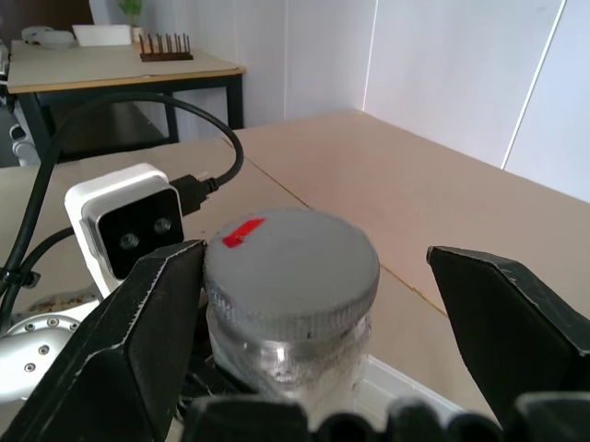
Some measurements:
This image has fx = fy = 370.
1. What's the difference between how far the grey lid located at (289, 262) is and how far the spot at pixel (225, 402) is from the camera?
5 centimetres
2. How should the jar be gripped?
Close the jaws gently around its sides and keep it upright, since it may be breakable.
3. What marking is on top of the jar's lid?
There is a small red mark near the edge of the lid's top.
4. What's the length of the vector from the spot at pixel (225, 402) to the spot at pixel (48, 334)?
20 centimetres
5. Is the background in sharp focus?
No, the table and items in the background look somewhat soft and blurry.
